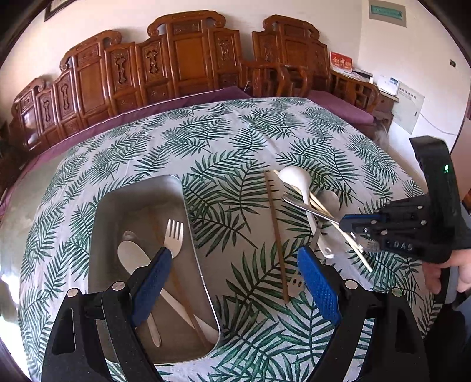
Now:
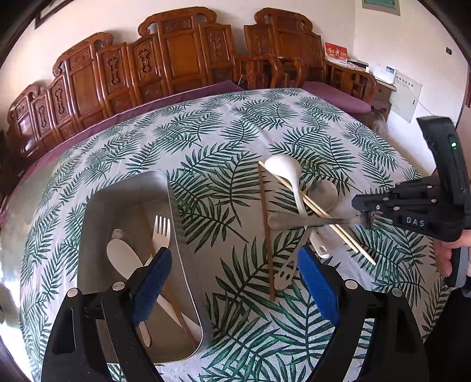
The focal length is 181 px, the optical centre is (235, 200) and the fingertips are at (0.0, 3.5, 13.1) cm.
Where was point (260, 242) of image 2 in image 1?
[268, 248]
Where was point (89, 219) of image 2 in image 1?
[99, 219]
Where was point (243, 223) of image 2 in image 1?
[252, 230]
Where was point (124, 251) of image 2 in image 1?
[136, 253]
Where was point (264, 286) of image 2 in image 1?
[272, 290]
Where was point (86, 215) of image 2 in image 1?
[97, 216]
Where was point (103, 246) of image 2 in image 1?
[113, 247]
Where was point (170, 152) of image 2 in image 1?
[179, 156]
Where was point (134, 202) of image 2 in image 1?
[144, 205]
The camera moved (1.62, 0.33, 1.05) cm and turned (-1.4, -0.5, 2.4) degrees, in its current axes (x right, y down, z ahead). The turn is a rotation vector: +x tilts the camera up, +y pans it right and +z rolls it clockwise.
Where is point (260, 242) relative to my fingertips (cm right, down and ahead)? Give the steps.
Match in image 1: (268, 248)
Lens distortion: too large to triangulate
Depth by eye ≈ 20.3 cm
Right of the camera = (x − centre x) × depth ÷ focal length = (260 − 235) × 20.3 ÷ 181 = 2.8 cm
Down from the camera = (y − centre y) × depth ÷ focal length = (242 − 200) × 20.3 ÷ 181 = 4.7 cm
From the fingertips = (right, down, depth) − fingertips = (2.8, 4.7, 20.3) − (0.0, 3.5, 13.1) = (2.8, 1.2, 7.2) cm
Between the fingers? no
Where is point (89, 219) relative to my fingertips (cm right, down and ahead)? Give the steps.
Match in image 1: (99, 219)
Lens distortion: too large to triangulate
Depth by eye ≈ 17.3 cm
Right of the camera ≈ -18.5 cm
Down from the camera ≈ 2.4 cm
From the fingertips = (right, down, depth) − fingertips = (-18.5, 2.4, 17.3) − (0.0, 3.5, 13.1) = (-18.5, -1.1, 4.2) cm
Between the fingers? no
